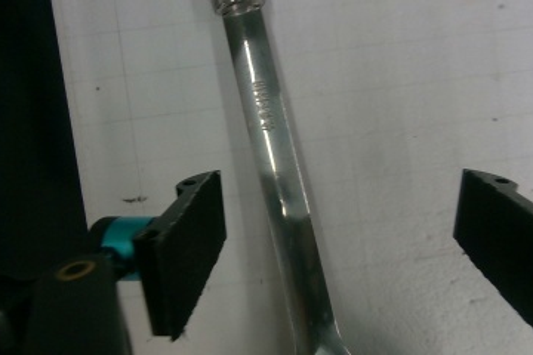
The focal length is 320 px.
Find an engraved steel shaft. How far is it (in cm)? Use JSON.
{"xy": [316, 333], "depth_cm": 12.8}
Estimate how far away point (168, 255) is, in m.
0.065
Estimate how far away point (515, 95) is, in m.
0.144
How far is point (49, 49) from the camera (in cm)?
13.9
